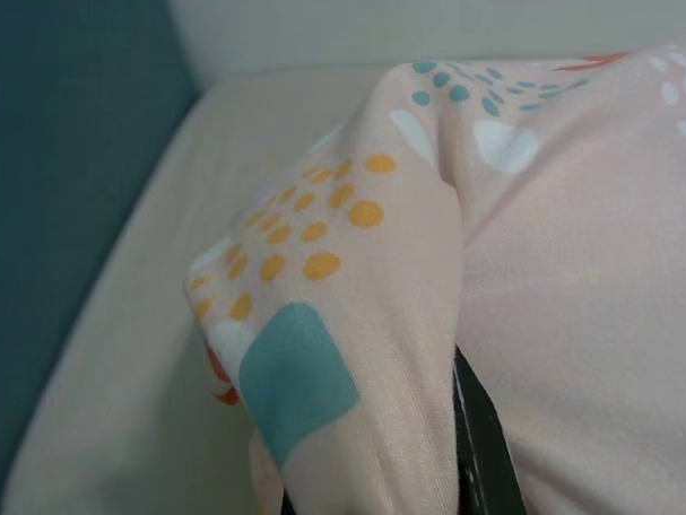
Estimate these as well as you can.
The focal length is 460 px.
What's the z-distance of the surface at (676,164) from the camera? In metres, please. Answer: 0.14 m.
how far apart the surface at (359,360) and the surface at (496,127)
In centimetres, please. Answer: 9 cm.
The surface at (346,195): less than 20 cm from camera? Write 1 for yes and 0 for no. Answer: 1
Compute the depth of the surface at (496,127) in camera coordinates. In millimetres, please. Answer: 129 mm.
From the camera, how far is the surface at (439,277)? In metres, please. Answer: 0.08 m.
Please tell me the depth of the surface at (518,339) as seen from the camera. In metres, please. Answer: 0.10 m.
